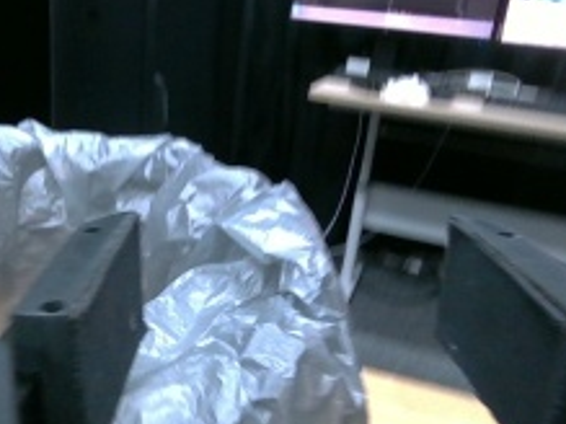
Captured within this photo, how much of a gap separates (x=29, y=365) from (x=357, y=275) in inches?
79.30

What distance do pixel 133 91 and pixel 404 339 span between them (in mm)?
1090

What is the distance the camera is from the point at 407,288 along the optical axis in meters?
2.052

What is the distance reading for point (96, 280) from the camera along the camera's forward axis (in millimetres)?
76

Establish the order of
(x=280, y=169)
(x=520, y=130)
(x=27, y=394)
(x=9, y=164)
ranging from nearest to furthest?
(x=27, y=394), (x=9, y=164), (x=520, y=130), (x=280, y=169)

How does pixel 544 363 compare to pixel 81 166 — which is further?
pixel 81 166

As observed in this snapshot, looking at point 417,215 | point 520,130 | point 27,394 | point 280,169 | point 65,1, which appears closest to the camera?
point 27,394

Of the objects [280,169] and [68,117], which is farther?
[280,169]

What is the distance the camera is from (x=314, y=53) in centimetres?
206.8

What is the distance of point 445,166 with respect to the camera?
1985mm

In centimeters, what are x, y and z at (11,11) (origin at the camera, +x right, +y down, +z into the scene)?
(-70.0, -51.7, 139.8)

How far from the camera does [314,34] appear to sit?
80.64 inches

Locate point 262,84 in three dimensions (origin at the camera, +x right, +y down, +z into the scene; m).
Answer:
(-0.084, -0.496, 2.185)

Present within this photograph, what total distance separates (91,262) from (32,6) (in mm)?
1534

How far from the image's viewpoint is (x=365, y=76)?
1.647m

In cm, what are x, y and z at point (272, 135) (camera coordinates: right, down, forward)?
(-4.5, -30.4, 225.1)

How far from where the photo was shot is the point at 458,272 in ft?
0.323

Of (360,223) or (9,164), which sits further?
(360,223)

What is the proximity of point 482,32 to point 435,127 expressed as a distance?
0.342 m

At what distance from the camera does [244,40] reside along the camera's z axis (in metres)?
2.136

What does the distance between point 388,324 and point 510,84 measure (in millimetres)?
815

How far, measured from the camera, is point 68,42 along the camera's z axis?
147.7cm
